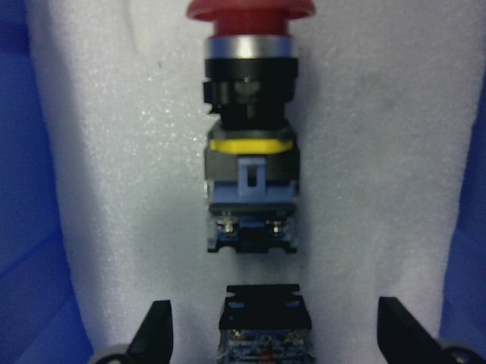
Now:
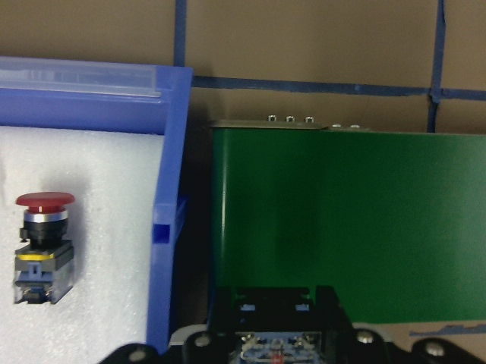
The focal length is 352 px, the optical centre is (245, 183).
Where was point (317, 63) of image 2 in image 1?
out of view
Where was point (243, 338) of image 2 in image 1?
moved
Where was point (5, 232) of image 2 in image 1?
[148, 108]
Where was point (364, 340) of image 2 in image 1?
on the gripper
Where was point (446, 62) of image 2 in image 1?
out of view
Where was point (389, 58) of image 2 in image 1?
out of view
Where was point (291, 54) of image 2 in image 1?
out of view
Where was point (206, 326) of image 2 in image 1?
on the gripper
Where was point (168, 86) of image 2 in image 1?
out of view
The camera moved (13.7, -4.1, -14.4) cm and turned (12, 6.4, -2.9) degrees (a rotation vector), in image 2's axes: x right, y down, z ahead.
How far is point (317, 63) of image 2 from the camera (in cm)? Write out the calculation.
In image 1: out of view, so can't triangulate
Depth ≈ 32.8 cm
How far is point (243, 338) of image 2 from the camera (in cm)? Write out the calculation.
In image 1: it moved, so can't triangulate
Depth ≈ 12.3 cm
